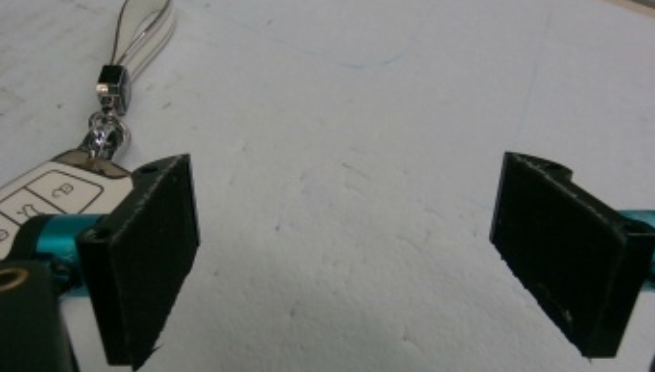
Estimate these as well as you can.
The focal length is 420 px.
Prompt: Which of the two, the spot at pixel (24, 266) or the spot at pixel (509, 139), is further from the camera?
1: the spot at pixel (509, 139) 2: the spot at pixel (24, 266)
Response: 1

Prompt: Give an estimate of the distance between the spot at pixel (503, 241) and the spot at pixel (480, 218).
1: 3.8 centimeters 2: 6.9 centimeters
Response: 2

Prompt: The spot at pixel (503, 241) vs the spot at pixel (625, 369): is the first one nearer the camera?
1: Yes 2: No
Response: 1

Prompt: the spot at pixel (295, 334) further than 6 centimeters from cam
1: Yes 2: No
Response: 1

